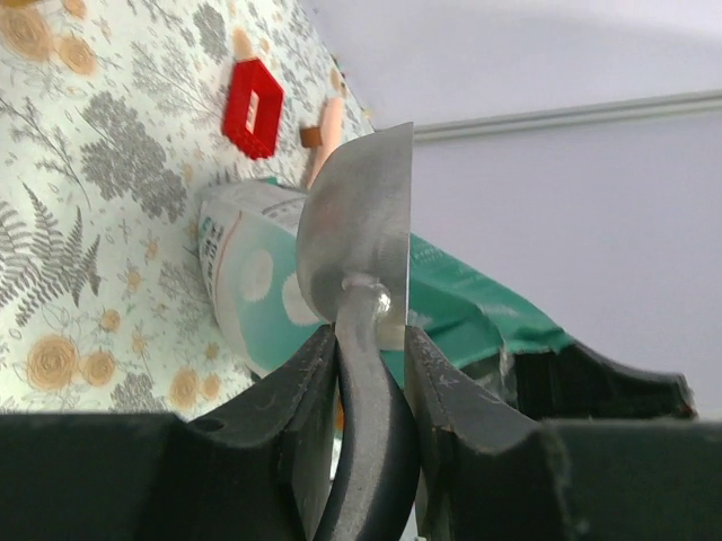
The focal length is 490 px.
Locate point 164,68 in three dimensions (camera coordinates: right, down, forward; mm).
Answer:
(-191, -197, 477)

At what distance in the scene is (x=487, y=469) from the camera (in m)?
0.05

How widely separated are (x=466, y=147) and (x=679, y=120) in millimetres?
414

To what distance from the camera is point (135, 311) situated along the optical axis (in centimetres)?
43.5

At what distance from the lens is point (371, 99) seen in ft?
3.32

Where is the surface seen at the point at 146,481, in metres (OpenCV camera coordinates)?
(-0.015, 0.015, 0.034)

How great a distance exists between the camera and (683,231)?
86.0 cm

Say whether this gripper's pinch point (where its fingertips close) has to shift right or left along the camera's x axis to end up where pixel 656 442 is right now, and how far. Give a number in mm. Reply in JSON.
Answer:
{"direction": "right", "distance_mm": 17}

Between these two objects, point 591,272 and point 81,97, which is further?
point 591,272

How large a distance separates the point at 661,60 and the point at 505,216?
0.38 meters

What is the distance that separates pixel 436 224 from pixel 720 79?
57.6 centimetres

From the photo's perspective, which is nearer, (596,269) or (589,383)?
(589,383)

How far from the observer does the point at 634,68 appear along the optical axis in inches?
33.15

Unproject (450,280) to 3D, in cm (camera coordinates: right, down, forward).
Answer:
(6.6, 0.7, 35.2)

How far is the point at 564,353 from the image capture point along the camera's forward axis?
0.33 m

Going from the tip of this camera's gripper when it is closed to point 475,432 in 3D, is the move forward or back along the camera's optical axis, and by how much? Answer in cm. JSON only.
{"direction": "back", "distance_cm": 7.9}

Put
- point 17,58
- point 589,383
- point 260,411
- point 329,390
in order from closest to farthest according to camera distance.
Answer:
point 260,411 → point 329,390 → point 589,383 → point 17,58

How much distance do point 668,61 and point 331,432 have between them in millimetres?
965

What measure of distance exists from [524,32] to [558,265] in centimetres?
42.1

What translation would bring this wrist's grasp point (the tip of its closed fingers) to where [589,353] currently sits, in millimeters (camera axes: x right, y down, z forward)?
(153, 36, 174)

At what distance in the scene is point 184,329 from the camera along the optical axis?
491 mm

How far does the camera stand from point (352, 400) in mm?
109

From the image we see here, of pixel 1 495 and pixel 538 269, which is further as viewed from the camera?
pixel 538 269

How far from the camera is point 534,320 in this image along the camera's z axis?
0.34 meters

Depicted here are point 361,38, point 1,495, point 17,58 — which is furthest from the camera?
point 361,38

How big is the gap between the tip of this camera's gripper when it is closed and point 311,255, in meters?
0.04

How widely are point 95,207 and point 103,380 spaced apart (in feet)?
0.46
